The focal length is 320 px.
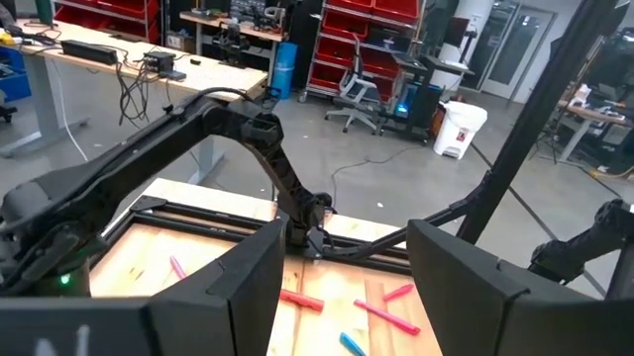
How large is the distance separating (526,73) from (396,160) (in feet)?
11.660

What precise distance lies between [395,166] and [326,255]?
107.80 inches

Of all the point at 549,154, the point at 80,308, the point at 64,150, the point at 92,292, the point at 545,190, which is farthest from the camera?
the point at 549,154

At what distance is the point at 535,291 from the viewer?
0.198 ft

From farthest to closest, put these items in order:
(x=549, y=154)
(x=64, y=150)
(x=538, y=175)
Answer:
(x=549, y=154) > (x=538, y=175) > (x=64, y=150)

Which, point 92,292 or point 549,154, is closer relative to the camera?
point 92,292

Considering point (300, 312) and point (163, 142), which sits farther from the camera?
point (300, 312)

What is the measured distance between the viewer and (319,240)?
75.0 cm

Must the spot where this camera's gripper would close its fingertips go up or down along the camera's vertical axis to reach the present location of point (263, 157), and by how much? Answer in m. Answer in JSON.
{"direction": "up", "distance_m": 0.055}

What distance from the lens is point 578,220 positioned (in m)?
3.195

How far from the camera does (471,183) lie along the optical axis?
3.395 m

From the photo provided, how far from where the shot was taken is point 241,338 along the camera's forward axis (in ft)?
0.212

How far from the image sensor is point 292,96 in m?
4.600

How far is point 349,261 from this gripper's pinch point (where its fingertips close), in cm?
66.1

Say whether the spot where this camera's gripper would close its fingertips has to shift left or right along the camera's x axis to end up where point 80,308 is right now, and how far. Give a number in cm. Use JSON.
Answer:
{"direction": "left", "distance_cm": 3.6}

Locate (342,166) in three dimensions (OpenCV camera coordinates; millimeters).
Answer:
(214, -139, 3081)

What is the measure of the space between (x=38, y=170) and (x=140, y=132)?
2.425m

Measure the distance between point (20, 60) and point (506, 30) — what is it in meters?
6.068

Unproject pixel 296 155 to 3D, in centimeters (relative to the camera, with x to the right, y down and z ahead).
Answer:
(-22.0, -24.1, 305.6)

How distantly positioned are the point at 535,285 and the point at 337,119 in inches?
166.15

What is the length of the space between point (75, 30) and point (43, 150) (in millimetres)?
899

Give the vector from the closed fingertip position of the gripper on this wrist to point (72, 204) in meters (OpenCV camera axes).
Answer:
(-0.246, 0.003, 0.194)

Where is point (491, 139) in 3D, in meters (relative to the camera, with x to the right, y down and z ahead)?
(2.488, -0.597, 4.617)

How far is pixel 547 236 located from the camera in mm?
2812

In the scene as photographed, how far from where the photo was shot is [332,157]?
10.505ft

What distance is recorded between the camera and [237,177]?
2.537 metres
